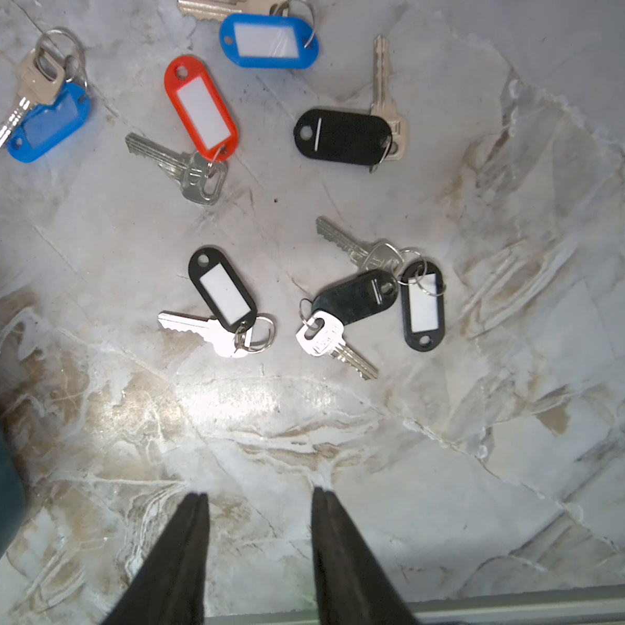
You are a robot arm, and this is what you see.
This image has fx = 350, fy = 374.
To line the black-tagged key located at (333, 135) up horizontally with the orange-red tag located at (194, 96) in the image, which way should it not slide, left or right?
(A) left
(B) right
B
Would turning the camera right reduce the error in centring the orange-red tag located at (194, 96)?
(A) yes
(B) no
B
